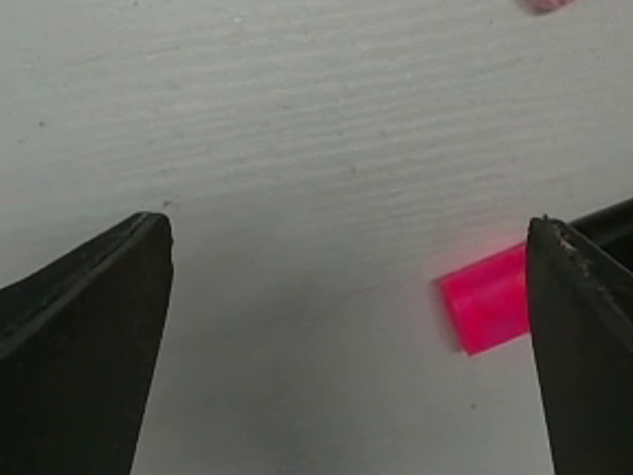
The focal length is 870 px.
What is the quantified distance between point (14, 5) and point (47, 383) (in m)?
0.169

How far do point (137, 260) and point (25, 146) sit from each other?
0.132m

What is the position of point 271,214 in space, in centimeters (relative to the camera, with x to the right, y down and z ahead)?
(-1.3, -0.7, 26.2)

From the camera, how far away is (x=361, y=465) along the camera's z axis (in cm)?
28.7

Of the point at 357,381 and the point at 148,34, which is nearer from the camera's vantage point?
the point at 148,34

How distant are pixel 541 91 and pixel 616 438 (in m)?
0.183

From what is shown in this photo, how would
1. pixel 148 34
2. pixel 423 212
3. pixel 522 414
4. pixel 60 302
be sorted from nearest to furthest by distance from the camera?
pixel 60 302 < pixel 148 34 < pixel 423 212 < pixel 522 414

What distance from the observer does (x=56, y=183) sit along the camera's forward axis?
0.254m

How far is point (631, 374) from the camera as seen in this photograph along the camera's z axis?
0.282 feet

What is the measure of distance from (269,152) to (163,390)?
80 mm

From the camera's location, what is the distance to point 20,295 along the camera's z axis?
10.8cm

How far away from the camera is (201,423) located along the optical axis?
278 millimetres

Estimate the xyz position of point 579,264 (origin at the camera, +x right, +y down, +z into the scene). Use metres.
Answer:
(0.035, 0.004, 0.115)

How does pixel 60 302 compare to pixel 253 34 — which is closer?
pixel 60 302

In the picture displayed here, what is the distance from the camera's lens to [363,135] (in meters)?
0.258

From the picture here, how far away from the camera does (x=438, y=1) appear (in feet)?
0.818

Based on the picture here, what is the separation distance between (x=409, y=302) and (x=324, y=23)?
9.1 cm

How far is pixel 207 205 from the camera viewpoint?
0.852 feet

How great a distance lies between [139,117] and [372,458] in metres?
0.131

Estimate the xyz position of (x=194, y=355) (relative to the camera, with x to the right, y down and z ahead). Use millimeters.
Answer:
(-37, 35, 272)

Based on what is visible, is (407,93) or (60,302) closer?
(60,302)

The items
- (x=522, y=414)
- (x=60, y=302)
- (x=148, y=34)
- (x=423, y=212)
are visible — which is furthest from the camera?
(x=522, y=414)

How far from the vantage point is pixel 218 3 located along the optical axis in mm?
244
